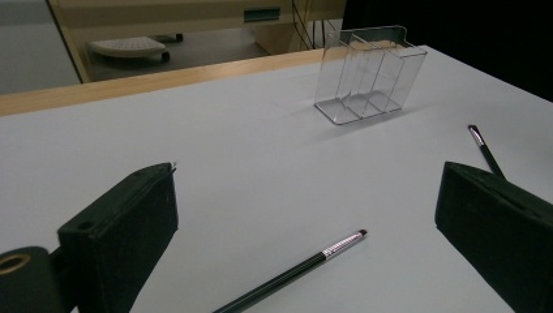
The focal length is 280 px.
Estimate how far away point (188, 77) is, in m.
0.471
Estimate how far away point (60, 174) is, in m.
0.270
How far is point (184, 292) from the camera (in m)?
0.199
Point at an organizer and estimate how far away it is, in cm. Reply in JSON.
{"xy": [371, 64], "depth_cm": 32.5}
